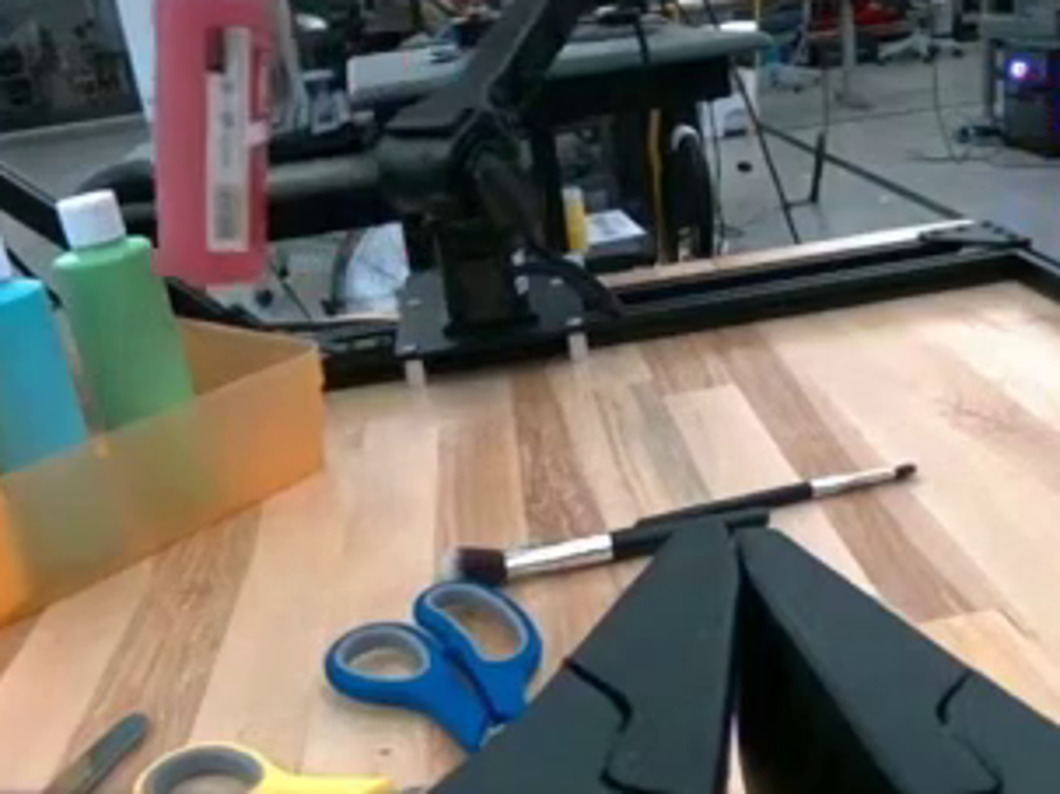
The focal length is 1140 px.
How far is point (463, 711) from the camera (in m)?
0.39
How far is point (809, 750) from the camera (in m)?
0.07
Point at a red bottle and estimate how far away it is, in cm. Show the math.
Position in the image: (211, 68)
Edge pixels: (156, 101), (271, 104)
Span in the image = √((271 - 156)² + (104 - 101)²) = 115 px
Actual span ≈ 5.0 cm
Depth = focal length × actual span / span in the image = 1140 × 5.0 / 115 = 49.6 cm
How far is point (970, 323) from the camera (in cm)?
71.2
